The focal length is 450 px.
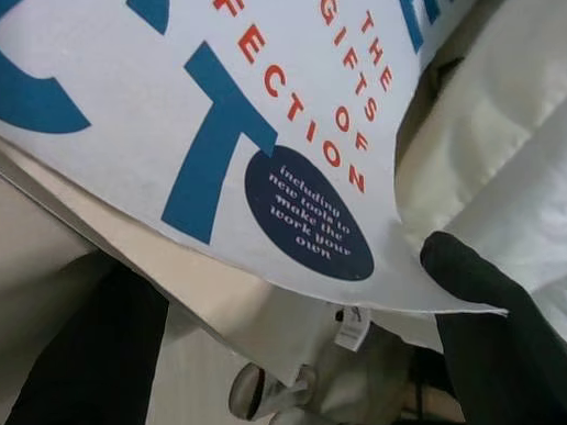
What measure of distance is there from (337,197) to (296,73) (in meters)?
0.028

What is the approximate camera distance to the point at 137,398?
8.2cm

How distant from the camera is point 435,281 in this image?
0.093m

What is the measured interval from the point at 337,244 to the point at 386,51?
0.257 feet

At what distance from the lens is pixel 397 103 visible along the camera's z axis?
14.9 centimetres

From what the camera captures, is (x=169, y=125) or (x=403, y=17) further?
(x=403, y=17)

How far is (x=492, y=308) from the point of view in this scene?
0.077 m

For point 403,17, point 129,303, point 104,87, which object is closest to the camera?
point 104,87

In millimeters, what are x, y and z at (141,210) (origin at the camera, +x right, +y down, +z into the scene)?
(-20, 0, 61)

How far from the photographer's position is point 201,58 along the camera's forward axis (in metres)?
0.070

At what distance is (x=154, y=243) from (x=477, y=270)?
0.060 metres

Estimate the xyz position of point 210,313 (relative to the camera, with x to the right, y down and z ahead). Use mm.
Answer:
(-14, 19, 84)

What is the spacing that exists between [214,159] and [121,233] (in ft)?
0.060

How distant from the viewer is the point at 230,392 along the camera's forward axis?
726 millimetres

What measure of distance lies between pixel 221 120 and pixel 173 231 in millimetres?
21

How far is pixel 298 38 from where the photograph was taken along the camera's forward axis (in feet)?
0.313

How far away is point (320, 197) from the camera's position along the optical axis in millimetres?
94

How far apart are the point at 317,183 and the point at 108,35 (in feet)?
0.163

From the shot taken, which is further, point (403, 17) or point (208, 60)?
point (403, 17)

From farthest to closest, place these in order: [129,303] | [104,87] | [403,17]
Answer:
[403,17] > [129,303] > [104,87]

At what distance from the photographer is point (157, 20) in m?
0.065

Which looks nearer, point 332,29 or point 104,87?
point 104,87

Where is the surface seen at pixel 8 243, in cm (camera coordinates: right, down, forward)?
(-4.6, 0.5, 7.3)
